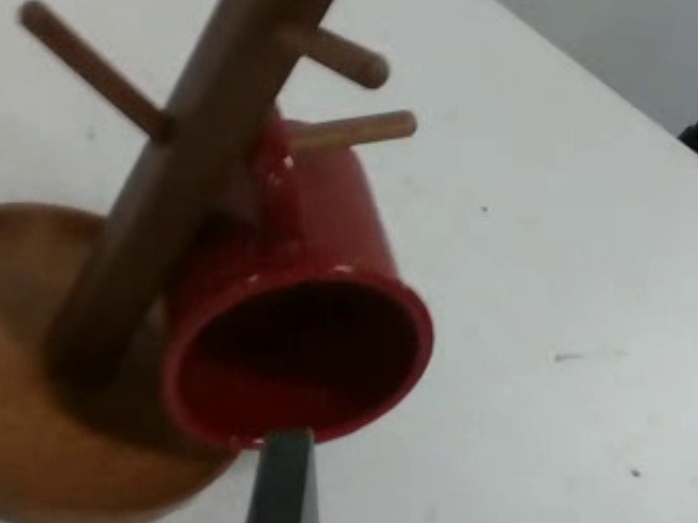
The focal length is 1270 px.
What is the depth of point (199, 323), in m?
0.424
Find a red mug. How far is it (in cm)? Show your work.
Location: (296, 323)
Opposite edges: (227, 443), (373, 201)
Apparent span = sqrt((373 - 227)^2 + (443 - 201)^2) = 283 px
Actual span: about 10.4 cm
Distance from the camera = focal length * actual span / apparent span = 1270 * 10.4 / 283 = 46.7 cm
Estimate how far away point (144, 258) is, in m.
0.441
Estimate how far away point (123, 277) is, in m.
0.448
